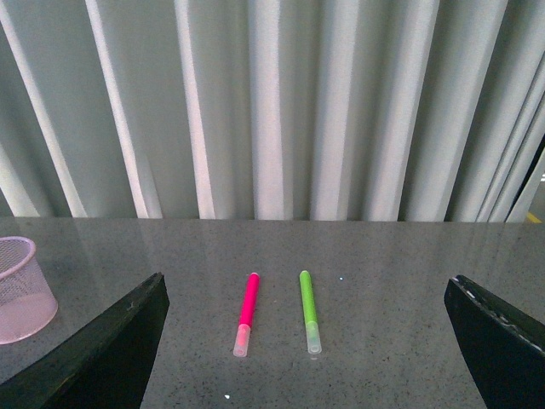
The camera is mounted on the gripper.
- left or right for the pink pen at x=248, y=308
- Left.
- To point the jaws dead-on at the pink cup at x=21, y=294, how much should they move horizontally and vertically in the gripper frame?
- 11.7 inches left and 8.2 inches down.
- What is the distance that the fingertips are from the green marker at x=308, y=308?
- 14.1 inches.
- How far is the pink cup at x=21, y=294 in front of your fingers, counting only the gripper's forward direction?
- 8.2 inches.
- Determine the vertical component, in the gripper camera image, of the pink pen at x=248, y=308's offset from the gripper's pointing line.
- 10.3 inches down.
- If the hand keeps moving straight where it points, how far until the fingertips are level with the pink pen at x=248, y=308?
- 9.5 inches.
